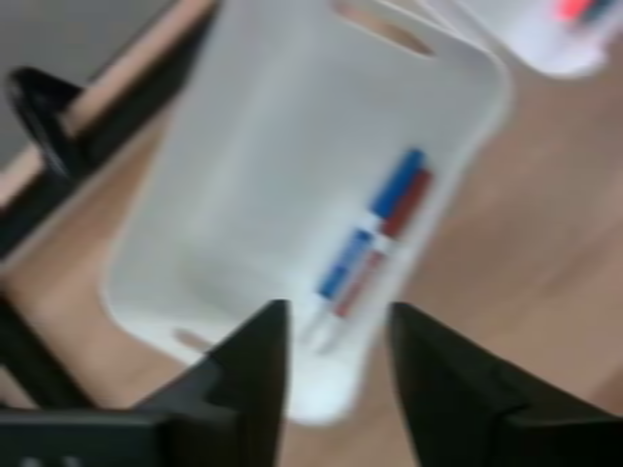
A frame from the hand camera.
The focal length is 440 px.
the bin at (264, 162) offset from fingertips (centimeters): left 3.8, then up 1.1, then forward 18.7
